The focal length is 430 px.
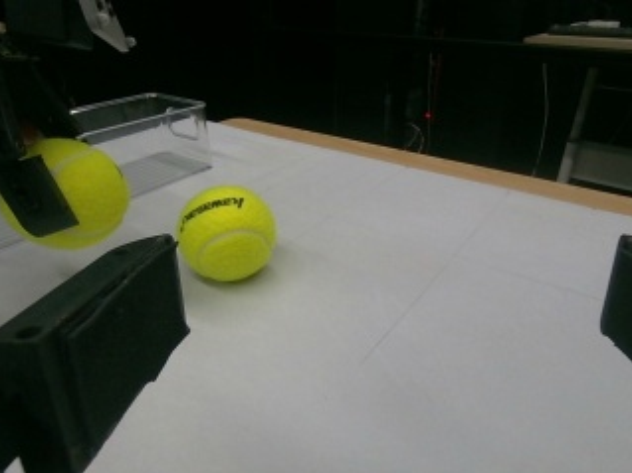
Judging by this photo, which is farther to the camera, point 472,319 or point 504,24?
point 504,24

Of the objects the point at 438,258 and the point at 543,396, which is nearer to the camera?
the point at 543,396

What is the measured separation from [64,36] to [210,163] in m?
0.26

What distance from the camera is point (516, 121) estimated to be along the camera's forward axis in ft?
4.99

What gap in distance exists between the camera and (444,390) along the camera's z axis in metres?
0.22

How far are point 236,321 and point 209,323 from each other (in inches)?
0.67

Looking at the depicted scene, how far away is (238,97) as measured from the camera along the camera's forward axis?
1441 mm

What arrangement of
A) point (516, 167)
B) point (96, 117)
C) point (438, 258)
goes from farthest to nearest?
point (516, 167)
point (96, 117)
point (438, 258)

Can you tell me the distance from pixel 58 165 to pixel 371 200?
257 millimetres

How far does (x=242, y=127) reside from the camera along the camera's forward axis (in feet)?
2.25

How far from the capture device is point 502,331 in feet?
0.82

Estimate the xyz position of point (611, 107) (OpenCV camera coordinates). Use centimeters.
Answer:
(100.5, -44.0, 137.2)

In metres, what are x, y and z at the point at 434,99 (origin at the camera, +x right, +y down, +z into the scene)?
(0.468, -0.537, 1.652)

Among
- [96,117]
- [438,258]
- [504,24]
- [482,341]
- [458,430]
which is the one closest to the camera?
[458,430]

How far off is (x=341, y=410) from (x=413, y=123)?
1674mm

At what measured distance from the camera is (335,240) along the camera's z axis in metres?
0.35

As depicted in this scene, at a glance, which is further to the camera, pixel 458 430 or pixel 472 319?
pixel 472 319

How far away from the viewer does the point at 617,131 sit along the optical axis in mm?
1393

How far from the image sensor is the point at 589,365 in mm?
224

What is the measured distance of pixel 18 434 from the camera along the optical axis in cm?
6.0

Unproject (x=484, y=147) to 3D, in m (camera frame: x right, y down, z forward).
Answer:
(0.654, -0.346, 1.617)

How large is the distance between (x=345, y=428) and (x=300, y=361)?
5.0 centimetres

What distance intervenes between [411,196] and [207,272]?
0.721ft
